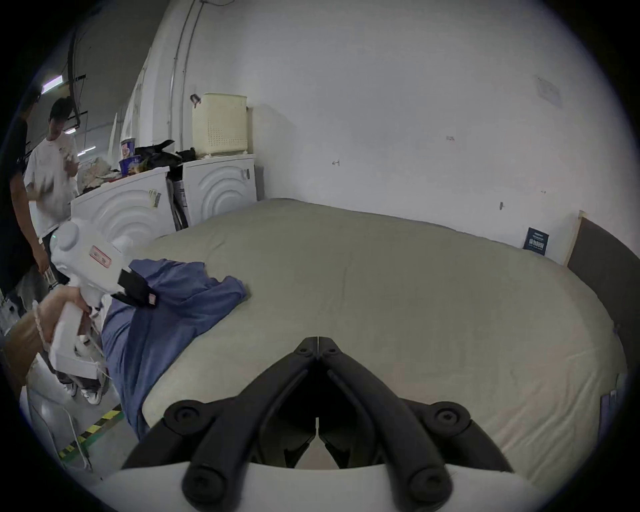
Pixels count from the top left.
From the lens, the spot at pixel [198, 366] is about 22.1 centimetres away.
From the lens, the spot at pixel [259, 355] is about 25.2 centimetres away.
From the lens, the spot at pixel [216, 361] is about 23.5 centimetres away.
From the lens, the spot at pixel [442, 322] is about 29.4 centimetres away.
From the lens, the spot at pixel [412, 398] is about 18.3 centimetres away.
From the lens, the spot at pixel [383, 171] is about 93.8 centimetres away.
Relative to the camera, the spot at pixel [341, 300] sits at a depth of 36.6 centimetres.
